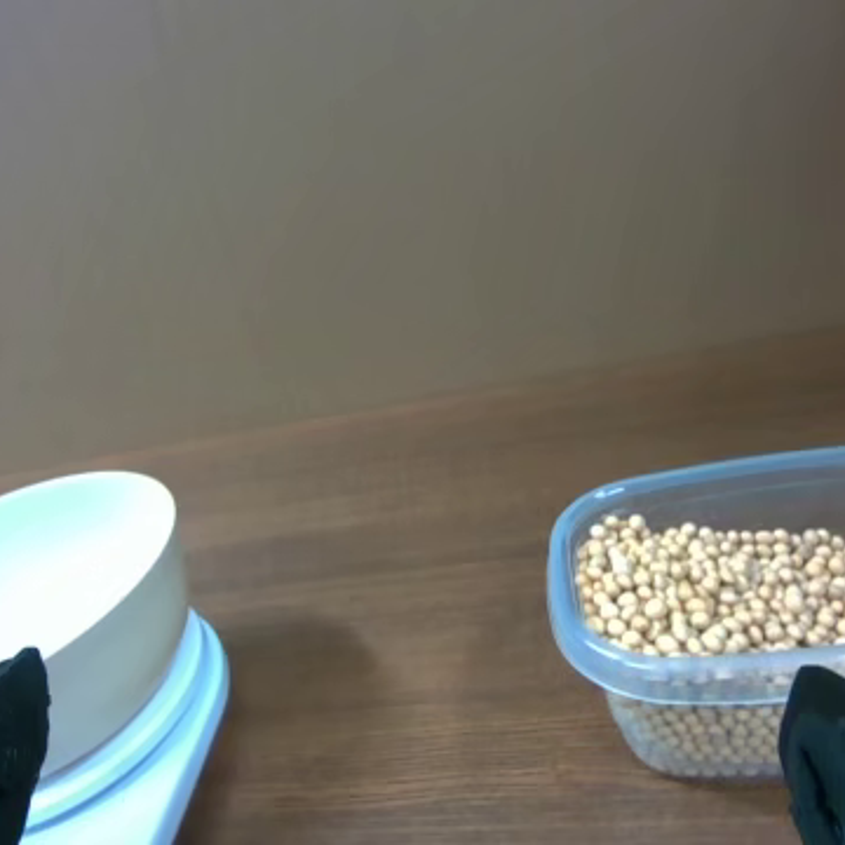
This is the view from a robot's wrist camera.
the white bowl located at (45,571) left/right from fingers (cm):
19.6 to the left
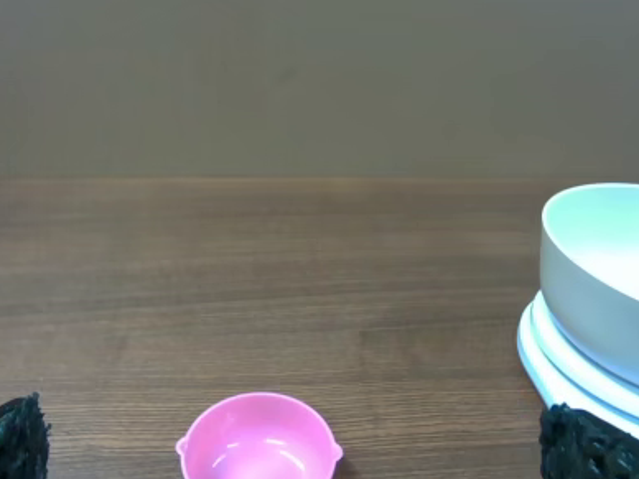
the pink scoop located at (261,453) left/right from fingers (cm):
2.4 to the left
